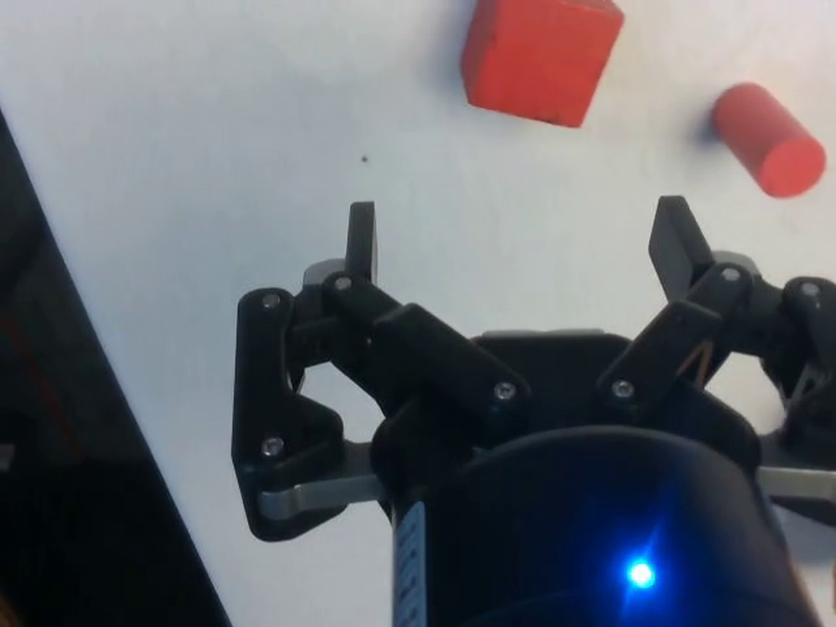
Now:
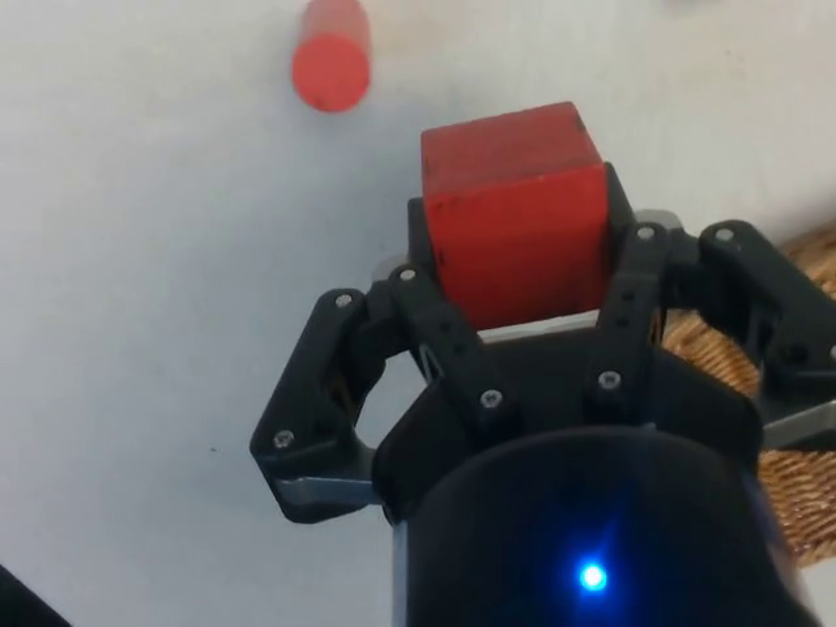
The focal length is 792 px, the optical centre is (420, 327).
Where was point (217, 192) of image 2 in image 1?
[568, 213]
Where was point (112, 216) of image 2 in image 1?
[470, 208]
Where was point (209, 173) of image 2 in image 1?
[572, 196]
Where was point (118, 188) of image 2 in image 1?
[489, 187]
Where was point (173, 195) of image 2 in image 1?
[531, 205]
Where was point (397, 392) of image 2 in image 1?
hidden
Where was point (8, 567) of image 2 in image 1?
[171, 482]
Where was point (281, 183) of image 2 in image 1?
[625, 220]
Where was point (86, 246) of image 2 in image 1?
[431, 226]
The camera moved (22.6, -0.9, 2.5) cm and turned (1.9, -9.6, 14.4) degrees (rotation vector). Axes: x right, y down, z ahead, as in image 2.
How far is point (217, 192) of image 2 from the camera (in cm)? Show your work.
Match in image 1: (568, 213)
Lens distortion: small
Corrected for the turn = (568, 213) rotated by (-1.9, 9.6, -14.4) degrees = (677, 184)
Parallax in x = 677 - 217 = 460 px
Pixels from centre = 677 - 420 = 257 px
Depth = (focal length · move right - pixels from centre · move ahead) / parallax = (792 · 22.6 - 257 · 2.5) / 460 = (17899.2 - 642.5) / 460 = 17256.7 / 460 = 37.5 cm
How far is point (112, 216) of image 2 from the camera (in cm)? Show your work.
Match in image 1: (470, 208)
Lens distortion: small
Corrected for the turn = (470, 208) rotated by (-1.9, 9.6, -14.4) degrees = (575, 207)
Parallax in x = 575 - 112 = 463 px
Pixels from centre = 575 - 420 = 155 px
Depth = (focal length · move right - pixels from centre · move ahead) / parallax = (792 · 22.6 - 155 · 2.5) / 463 = (17899.2 - 387.5) / 463 = 17511.7 / 463 = 37.8 cm
